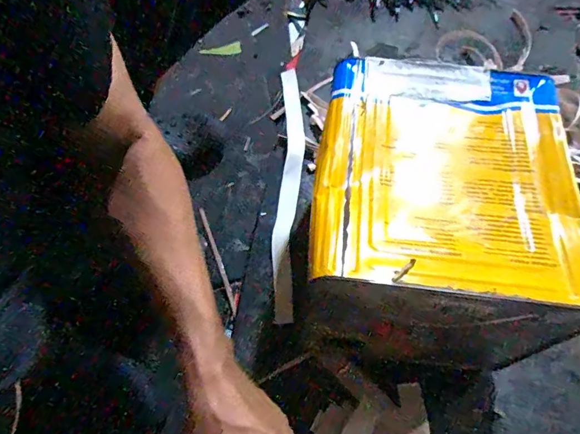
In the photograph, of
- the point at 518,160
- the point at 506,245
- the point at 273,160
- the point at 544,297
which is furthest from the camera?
the point at 273,160

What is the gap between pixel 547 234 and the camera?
355 mm

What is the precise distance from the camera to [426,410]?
1.610ft

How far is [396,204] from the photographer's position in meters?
0.376

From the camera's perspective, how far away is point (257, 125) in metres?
0.713

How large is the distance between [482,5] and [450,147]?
58.7cm

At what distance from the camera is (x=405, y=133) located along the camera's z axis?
0.419m

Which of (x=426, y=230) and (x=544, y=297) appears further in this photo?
(x=426, y=230)

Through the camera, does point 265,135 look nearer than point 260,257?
No

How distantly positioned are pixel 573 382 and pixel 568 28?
717 millimetres

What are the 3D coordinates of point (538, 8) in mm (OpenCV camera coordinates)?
(508, -428, 873)

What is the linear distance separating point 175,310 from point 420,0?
0.793 meters

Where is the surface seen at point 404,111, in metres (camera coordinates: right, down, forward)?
(0.115, -0.106, 0.429)

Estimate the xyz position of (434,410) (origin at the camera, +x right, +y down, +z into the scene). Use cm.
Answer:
(16.7, 22.4, 48.9)

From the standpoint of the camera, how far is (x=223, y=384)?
0.331 metres

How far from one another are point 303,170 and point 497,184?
32.8 centimetres

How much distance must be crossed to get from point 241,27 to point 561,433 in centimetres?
80.9

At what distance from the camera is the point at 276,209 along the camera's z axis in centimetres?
63.2

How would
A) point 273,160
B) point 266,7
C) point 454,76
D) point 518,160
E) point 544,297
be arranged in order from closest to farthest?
1. point 544,297
2. point 518,160
3. point 454,76
4. point 273,160
5. point 266,7

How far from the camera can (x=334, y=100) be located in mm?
430

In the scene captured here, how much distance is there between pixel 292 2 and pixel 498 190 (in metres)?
0.703

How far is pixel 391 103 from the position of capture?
0.433 m

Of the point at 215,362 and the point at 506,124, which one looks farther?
the point at 506,124
